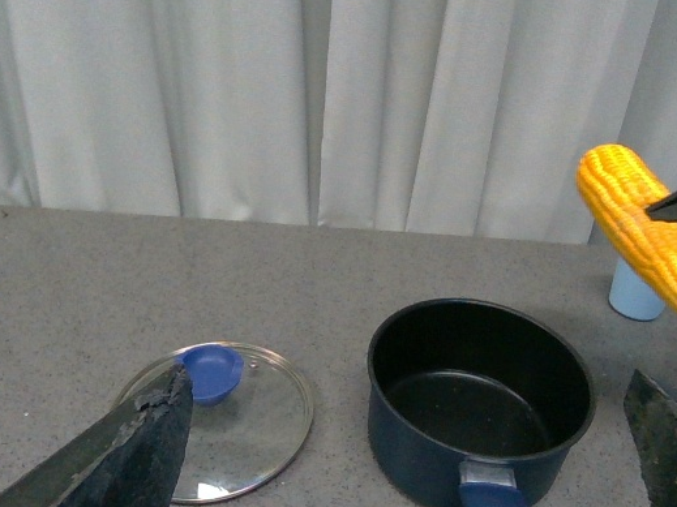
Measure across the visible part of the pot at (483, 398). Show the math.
Actual size ≈ 13.4 cm
Edges: (370, 414), (560, 466)
Apparent size = √((560 - 370)² + (466 - 414)²) = 197 px
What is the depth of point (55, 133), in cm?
67.4
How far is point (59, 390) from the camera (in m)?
0.45
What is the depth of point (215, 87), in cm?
63.7
